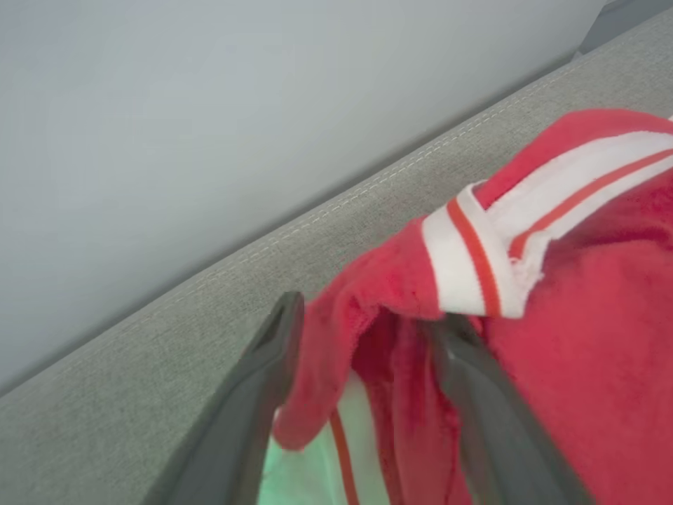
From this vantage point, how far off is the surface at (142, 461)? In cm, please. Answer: about 14.4 cm
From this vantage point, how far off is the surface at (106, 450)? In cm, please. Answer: about 14.9 cm
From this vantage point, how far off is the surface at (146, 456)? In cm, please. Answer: about 14.5 cm
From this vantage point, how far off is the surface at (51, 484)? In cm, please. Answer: about 14.6 cm
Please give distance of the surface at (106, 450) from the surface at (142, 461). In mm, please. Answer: about 18 mm
